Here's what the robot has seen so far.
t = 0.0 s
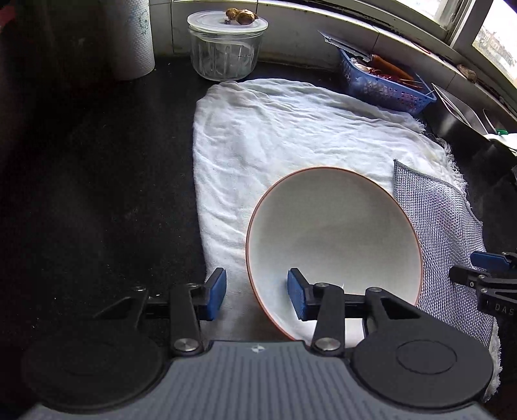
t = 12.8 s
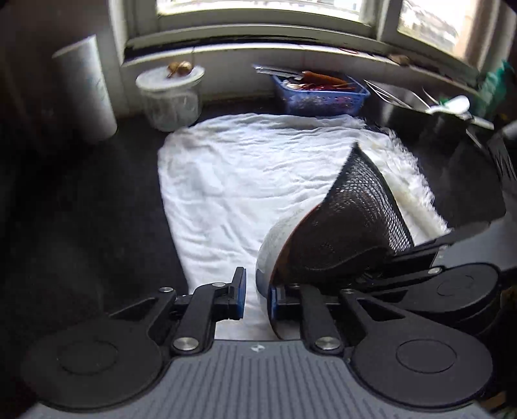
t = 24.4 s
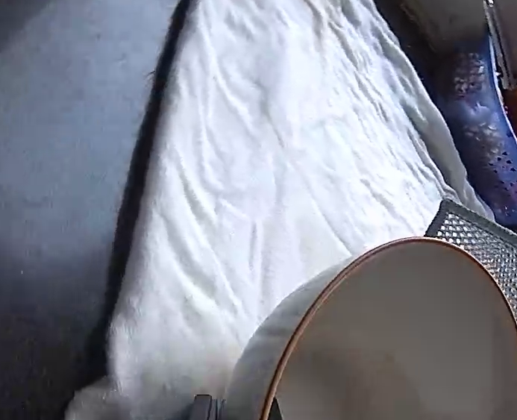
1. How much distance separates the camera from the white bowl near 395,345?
From the lens, the white bowl near 395,345 is about 175 mm away.
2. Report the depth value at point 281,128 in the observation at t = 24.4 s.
Looking through the camera, point 281,128 in the observation at t = 24.4 s is about 221 mm away.
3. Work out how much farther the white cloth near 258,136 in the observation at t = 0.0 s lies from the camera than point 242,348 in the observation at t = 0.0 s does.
The distance from the camera to the white cloth near 258,136 in the observation at t = 0.0 s exceeds that to point 242,348 in the observation at t = 0.0 s by 176 mm.
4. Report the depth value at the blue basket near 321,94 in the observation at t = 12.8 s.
Along the camera's viewing axis, the blue basket near 321,94 in the observation at t = 12.8 s is 326 mm out.
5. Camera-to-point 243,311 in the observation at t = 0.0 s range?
The distance between the lens and point 243,311 in the observation at t = 0.0 s is 157 mm.
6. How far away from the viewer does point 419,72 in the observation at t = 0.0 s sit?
From the lens, point 419,72 in the observation at t = 0.0 s is about 308 mm away.
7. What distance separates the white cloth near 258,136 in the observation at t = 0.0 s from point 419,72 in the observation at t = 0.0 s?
The direct distance between the white cloth near 258,136 in the observation at t = 0.0 s and point 419,72 in the observation at t = 0.0 s works out to 355 mm.
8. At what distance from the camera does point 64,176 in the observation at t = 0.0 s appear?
The distance between the lens and point 64,176 in the observation at t = 0.0 s is 188 mm.
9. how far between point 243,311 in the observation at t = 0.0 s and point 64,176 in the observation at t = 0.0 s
Measured in 3D, the distance from point 243,311 in the observation at t = 0.0 s to point 64,176 in the observation at t = 0.0 s is 219 mm.
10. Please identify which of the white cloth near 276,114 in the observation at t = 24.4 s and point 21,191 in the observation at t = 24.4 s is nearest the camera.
Between point 21,191 in the observation at t = 24.4 s and the white cloth near 276,114 in the observation at t = 24.4 s, the nearer to the camera turns out to be point 21,191 in the observation at t = 24.4 s.
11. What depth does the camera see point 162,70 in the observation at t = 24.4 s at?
The camera sees point 162,70 in the observation at t = 24.4 s at a depth of 181 mm.
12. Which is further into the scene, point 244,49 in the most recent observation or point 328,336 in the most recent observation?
Of the two, point 244,49 in the most recent observation and point 328,336 in the most recent observation, the farther is point 244,49 in the most recent observation.
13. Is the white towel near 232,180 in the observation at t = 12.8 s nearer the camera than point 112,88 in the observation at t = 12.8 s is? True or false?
true
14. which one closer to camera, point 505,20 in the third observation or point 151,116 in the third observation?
In the comparison between point 505,20 in the third observation and point 151,116 in the third observation, the closer to the camera is point 151,116 in the third observation.
